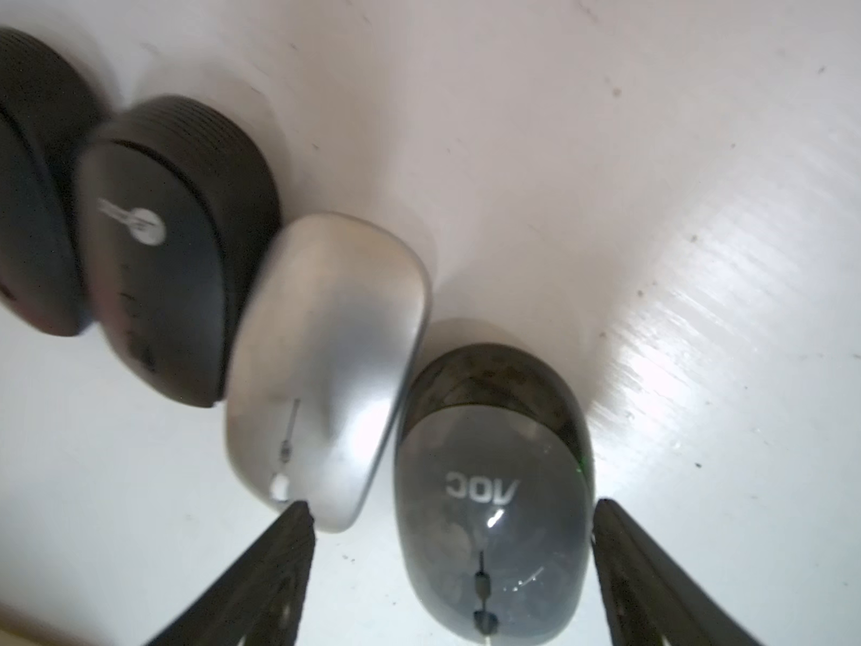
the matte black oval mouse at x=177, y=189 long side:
3.3 inches
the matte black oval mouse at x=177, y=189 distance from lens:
3.9 inches
